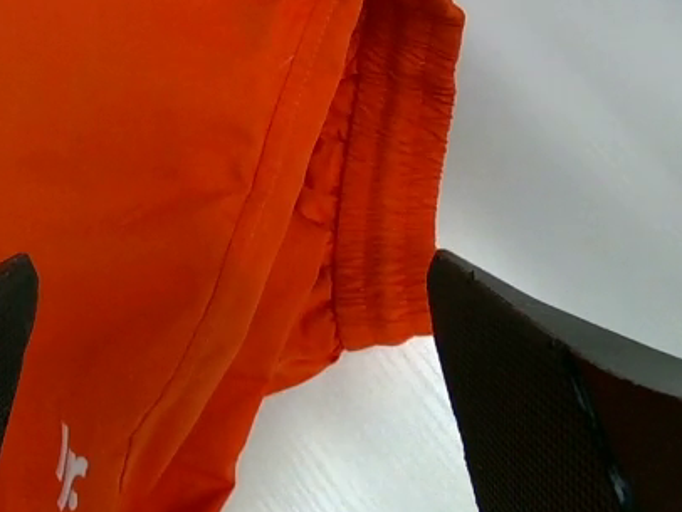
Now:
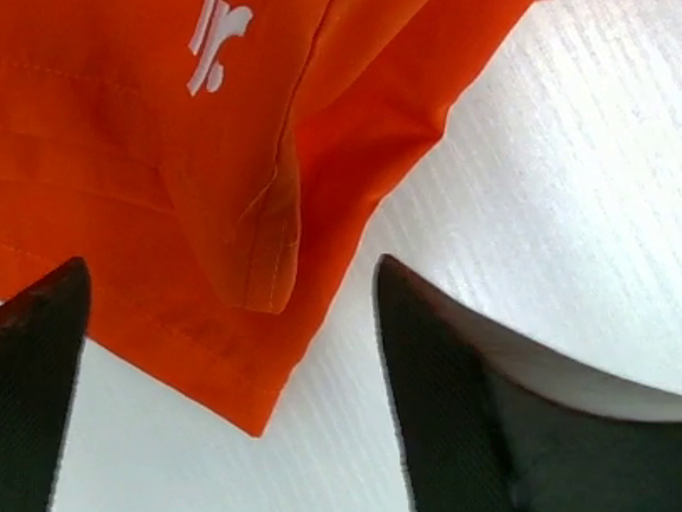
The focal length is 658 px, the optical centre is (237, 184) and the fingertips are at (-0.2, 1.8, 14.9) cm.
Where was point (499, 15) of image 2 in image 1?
[249, 406]
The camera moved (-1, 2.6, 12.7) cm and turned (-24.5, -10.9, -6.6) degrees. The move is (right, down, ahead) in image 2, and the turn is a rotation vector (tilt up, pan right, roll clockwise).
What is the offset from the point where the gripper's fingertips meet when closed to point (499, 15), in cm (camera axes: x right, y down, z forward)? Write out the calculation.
In image 1: (249, 406)
Lens distortion: small
Corrected for the turn = (249, 406) rotated by (24.5, 10.9, 6.6) degrees = (365, 125)
Parallax in x = 365 - 499 = -134 px
Pixels from centre = 365 - 237 = 128 px
Depth = (focal length × move right - pixels from centre × move ahead) / parallax = (658 × (-1) - 128 × 12.7) / (-134) = (-658 - 1625.6) / (-134) = -2283.6 / (-134) = 17.0 cm
Right of the camera = (x - centre x) × depth / focal length = (499 - 237) × 17.0 / 658 = 6.8 cm
Down from the camera = (y - centre y) × depth / focal length = (15 - 184) × 17.0 / 658 = -4.4 cm
From the fingertips = (right, down, depth) - fingertips = (6.8, -4.4, 17.0) - (-0.2, 1.8, 14.9) = (7.0, -6.2, 2.1) cm
Is that point where the fingertips would close? no
